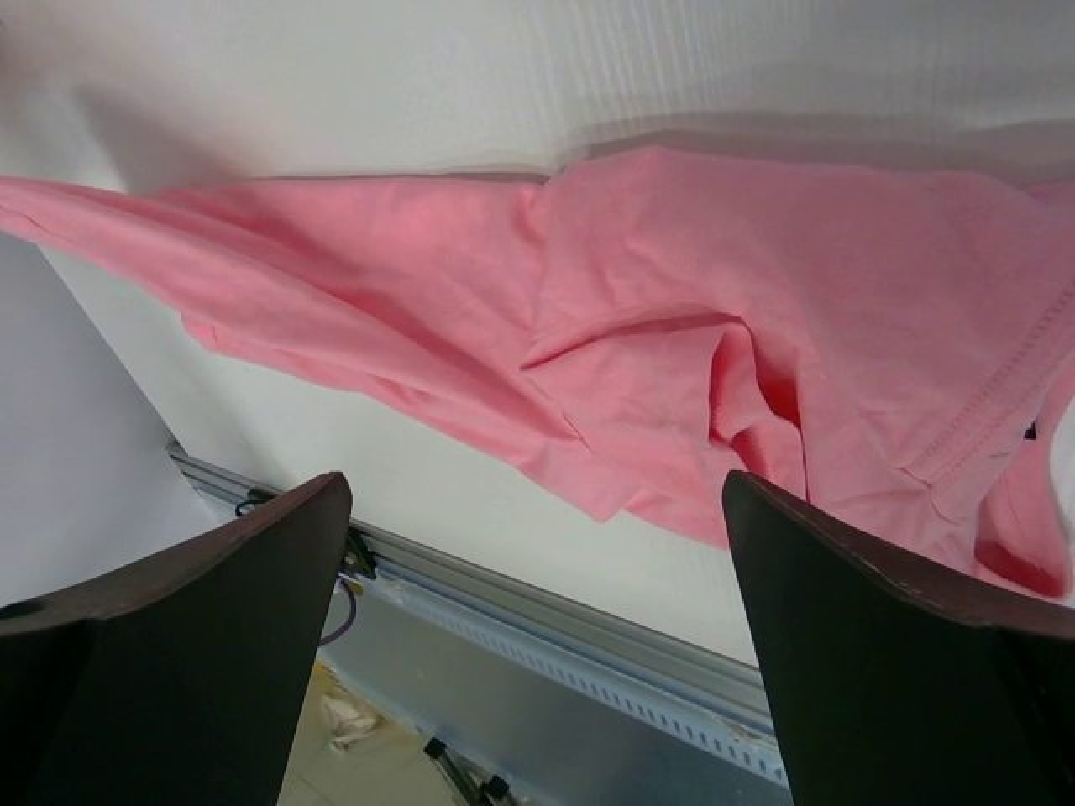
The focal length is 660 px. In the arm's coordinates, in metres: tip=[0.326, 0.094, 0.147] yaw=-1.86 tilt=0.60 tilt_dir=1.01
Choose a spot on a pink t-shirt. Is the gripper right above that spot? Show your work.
Pink t-shirt: pixel (672, 319)
Going straight down, the gripper lands at: (712, 284)
Offset right in the picture ≈ -0.012 m
Offset up in the picture ≈ -0.019 m
Picture right, in the arm's axes = (cos(yaw), sin(yaw)) = (cos(-1.86), sin(-1.86)) = (-0.285, -0.958)
Picture up, in the arm's axes = (-sin(yaw), cos(yaw)) = (0.958, -0.285)
Move = offset right * picture right + offset up * picture up = -0.012 * (-0.285, -0.958) + (-0.019) * (0.958, -0.285) = (-0.015, 0.017) m
Target = tip + move = (0.326, 0.094) + (-0.015, 0.017) = (0.311, 0.111) m
Distance to move = sqrt((-0.015)^2 + 0.017^2) = 0.023 m
Lined up (within 0.02 m)? 0.023 >= 0.02, so no
